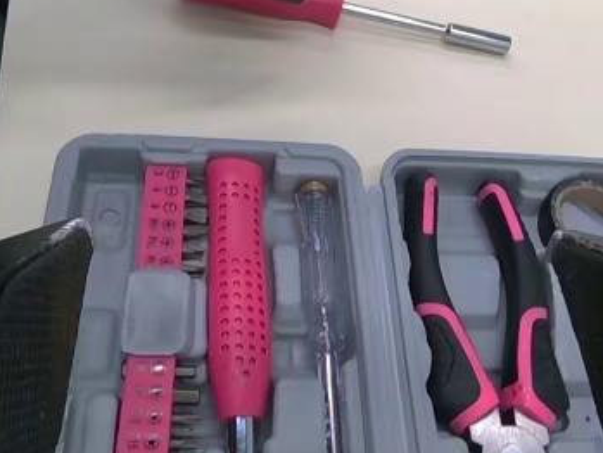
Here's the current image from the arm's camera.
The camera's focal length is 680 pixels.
Could you estimate how far the spot at (165,101) is from the camera? I need it in millimeters. Answer in a sentence. -> It's roughly 298 mm from the lens.
Could you estimate how far the spot at (9,270) is from the camera? I need it in millimeters. Answer in a sentence. -> It's roughly 72 mm from the lens.
Could you estimate how far the spot at (101,313) is from the camera? I need it in millimeters. Answer in a sentence. -> It's roughly 238 mm from the lens.
Could you estimate how far the spot at (379,301) is from the camera? I need it in millimeters. Answer in a sentence. -> It's roughly 244 mm from the lens.
Could you estimate how far the spot at (54,417) is from the camera? I need it in millimeters. Answer in a sentence. -> It's roughly 84 mm from the lens.
